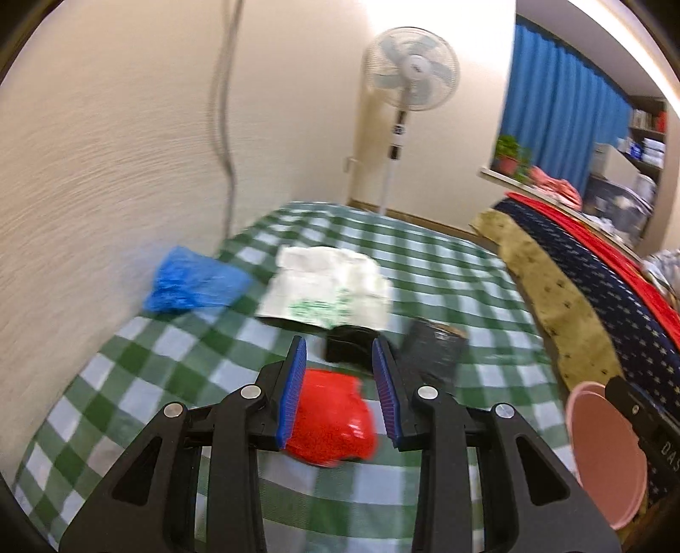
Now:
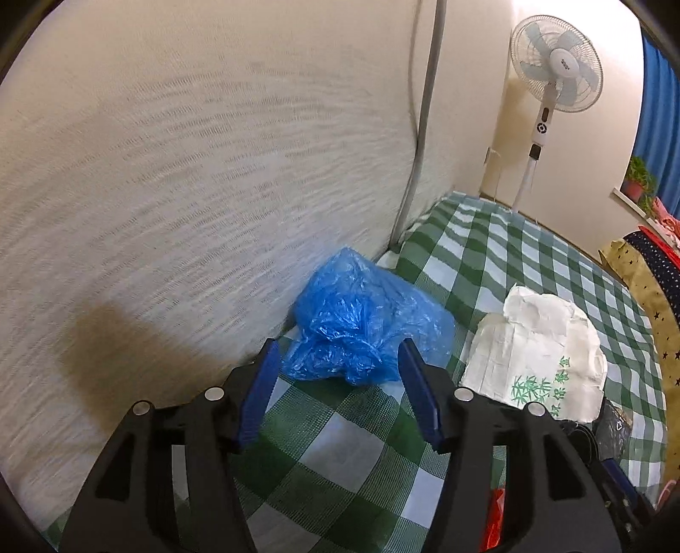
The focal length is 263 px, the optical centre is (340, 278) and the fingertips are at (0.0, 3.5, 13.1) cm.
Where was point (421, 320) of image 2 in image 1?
[217, 277]
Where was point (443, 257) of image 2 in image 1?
[257, 246]
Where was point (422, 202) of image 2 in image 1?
[251, 214]
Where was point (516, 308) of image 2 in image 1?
[290, 260]
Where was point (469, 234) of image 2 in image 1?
[288, 228]
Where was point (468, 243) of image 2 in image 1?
[284, 235]
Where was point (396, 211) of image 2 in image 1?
[222, 222]
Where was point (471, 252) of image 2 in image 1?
[284, 240]
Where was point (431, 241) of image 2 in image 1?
[250, 238]
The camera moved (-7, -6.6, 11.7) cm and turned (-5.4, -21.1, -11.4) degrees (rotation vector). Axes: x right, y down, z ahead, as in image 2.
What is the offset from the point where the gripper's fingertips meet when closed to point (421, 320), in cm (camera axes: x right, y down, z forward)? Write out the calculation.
Same point in image 1: (217, 277)
Lens distortion: too large to triangulate
Depth ≈ 16.2 cm
Right of the camera ≈ 5.2 cm
Down from the camera ≈ 2.7 cm
Offset = (right, down, depth) − fingertips = (5.2, 2.7, 16.2) − (0.0, 3.5, 13.1) = (5.2, -0.8, 3.1) cm
If I closed now, would that point be between the fingertips? no
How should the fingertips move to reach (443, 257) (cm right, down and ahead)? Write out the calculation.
Same point in image 1: (257, 246)
Lens distortion: too large to triangulate
Depth ≈ 24.0 cm
Right of the camera ≈ 9.9 cm
Down from the camera ≈ -2.0 cm
Offset = (right, down, depth) − fingertips = (9.9, -2.0, 24.0) − (0.0, 3.5, 13.1) = (9.9, -5.5, 10.9) cm
If I closed now, would that point be between the fingertips? no
